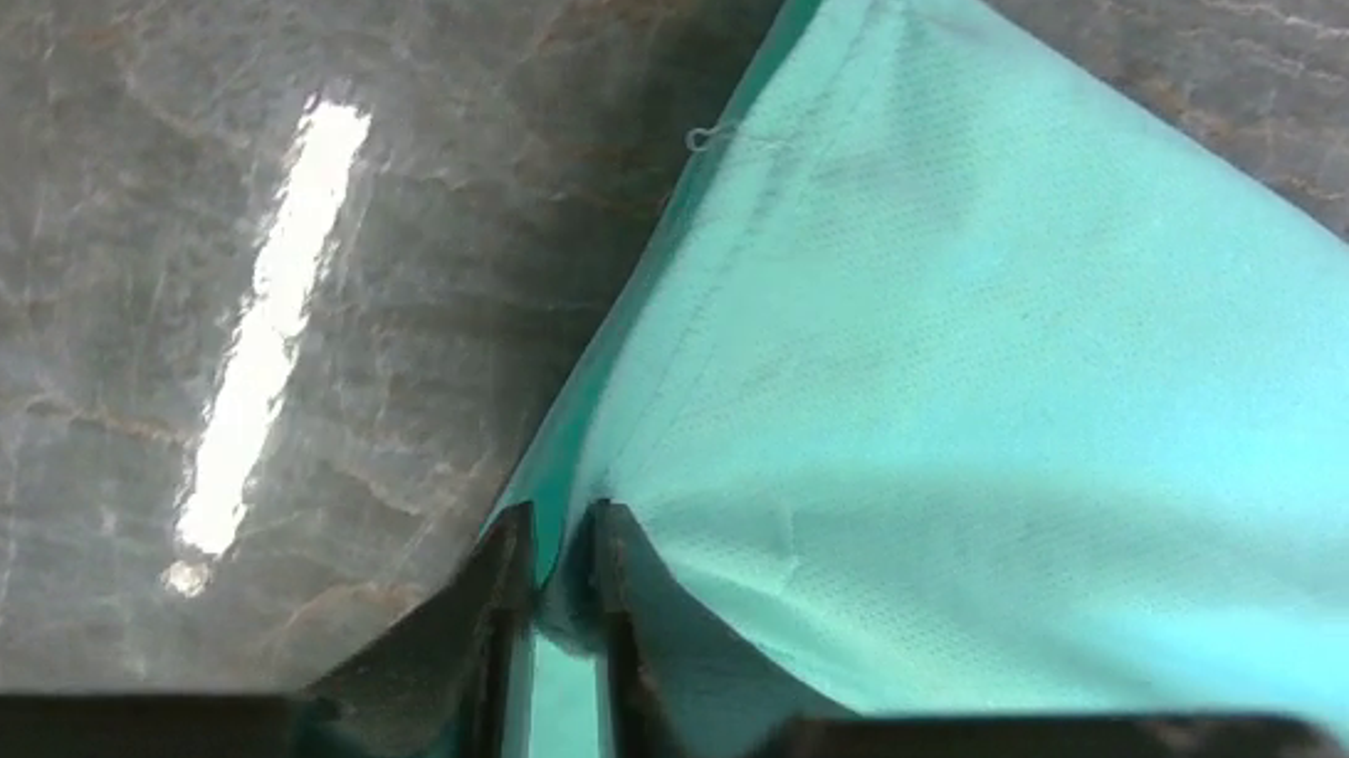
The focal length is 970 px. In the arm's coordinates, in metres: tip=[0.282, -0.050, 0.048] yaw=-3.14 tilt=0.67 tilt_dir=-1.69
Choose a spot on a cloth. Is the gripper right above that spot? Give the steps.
Cloth: at (962, 386)
Going straight down, the gripper lands at: (548, 476)
Offset right in the image: about 0.080 m
Offset up in the image: about 0.014 m
Image right, in the arm's axes = (cos(yaw), sin(yaw)) = (cos(-3.14), sin(-3.14)) = (-1.000, -0.002)
Image up, in the arm's axes = (-sin(yaw), cos(yaw)) = (0.002, -1.000)
Move = offset right * image right + offset up * image up = 0.080 * (-1.000, -0.002) + 0.014 * (0.002, -1.000) = (-0.080, -0.014) m
Target = tip + move = (0.282, -0.050) + (-0.080, -0.014) = (0.202, -0.064) m
Length of the move = sqrt((-0.080)^2 + (-0.014)^2) = 0.081 m
Lined up (within 0.02 m)? 0.081 >= 0.02, so no
